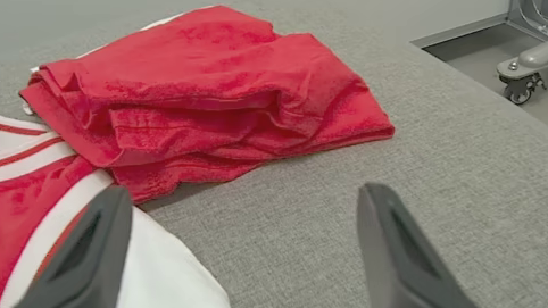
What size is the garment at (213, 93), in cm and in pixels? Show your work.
Actual size ≈ 14.8 cm
Endpoints: (60, 134), (340, 61)
Apparent size = √((340 - 60)² + (134 - 61)²) = 289 px
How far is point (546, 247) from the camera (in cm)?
24.0
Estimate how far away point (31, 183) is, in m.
0.258
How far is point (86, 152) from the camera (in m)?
0.252
